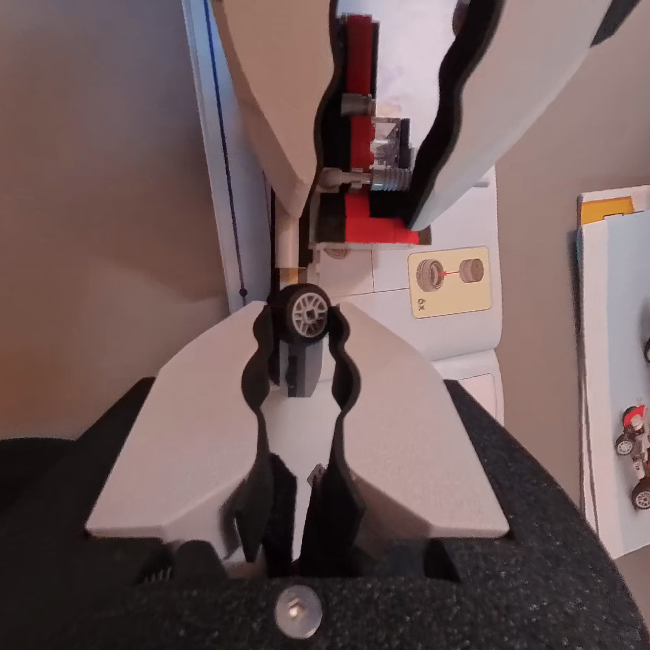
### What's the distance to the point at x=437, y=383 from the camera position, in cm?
9.6

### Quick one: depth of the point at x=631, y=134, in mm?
211

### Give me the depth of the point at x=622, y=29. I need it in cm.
20.1

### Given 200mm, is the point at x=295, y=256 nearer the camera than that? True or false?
True.

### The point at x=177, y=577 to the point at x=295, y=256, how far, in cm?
9.9

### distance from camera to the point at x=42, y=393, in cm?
14.9

